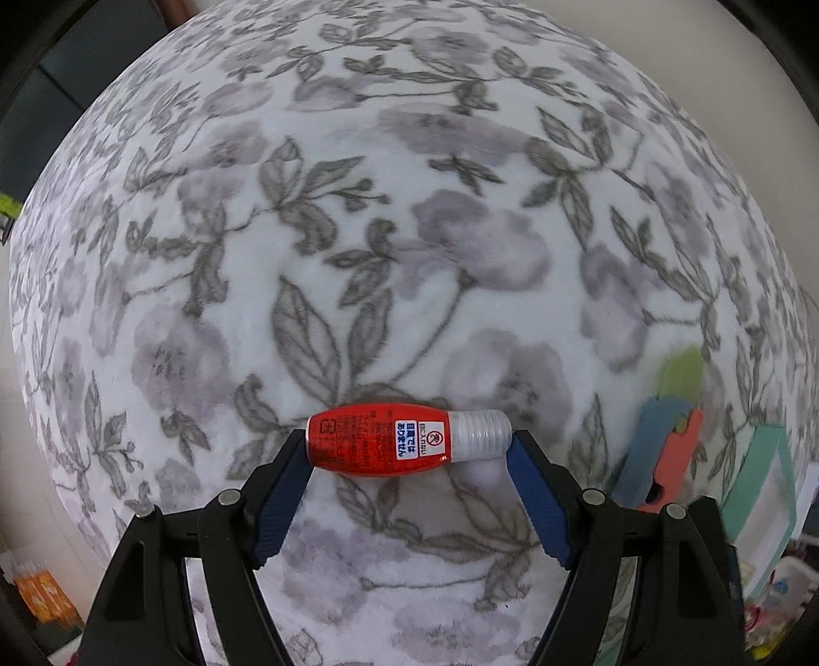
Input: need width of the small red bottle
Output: 24 mm
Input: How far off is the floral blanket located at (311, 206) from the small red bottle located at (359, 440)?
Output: 99 mm
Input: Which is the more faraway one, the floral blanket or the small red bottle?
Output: the floral blanket
